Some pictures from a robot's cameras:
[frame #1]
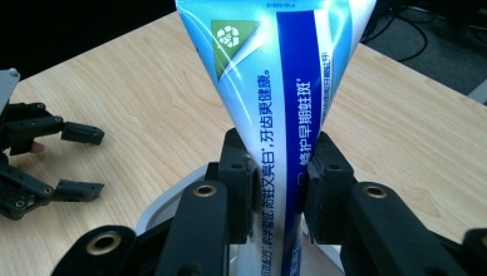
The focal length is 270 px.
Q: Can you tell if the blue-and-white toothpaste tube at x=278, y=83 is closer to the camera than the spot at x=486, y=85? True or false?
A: True.
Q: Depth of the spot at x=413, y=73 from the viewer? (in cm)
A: It's 36.2 cm away.
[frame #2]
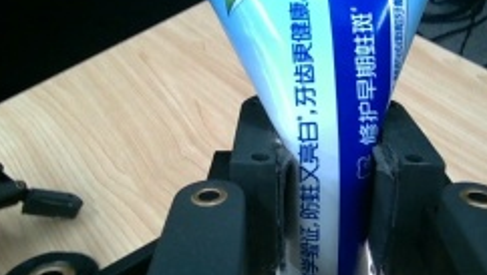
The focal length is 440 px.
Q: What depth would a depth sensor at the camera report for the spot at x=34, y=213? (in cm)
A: 35.1 cm, roughly.
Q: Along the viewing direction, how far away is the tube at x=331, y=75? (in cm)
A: Looks like 8.0 cm.
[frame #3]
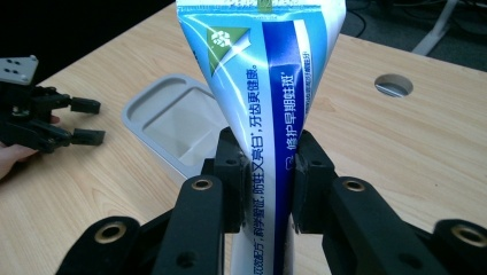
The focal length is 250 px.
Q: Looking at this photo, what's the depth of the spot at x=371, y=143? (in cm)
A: Its depth is about 30.4 cm.
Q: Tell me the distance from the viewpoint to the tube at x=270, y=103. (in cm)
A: About 8.2 cm.
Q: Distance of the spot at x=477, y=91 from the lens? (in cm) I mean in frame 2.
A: It's roughly 38.9 cm from the lens.
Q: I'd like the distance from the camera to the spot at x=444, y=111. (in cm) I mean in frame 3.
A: 31.5 cm.
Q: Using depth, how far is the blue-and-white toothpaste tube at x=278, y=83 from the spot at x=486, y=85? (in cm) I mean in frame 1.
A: Looks like 150.3 cm.
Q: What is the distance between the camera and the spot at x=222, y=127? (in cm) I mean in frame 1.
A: About 32.7 cm.
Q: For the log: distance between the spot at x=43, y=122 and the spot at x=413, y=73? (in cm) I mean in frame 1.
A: Close to 44.6 cm.
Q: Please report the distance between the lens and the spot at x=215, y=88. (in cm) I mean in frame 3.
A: About 8.6 cm from the camera.
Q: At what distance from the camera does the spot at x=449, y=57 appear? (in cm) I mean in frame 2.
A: Estimated at 42.5 cm.
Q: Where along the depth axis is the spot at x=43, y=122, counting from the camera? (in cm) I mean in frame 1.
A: About 27.7 cm.
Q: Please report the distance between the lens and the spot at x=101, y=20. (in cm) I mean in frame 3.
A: The depth is 72.1 cm.
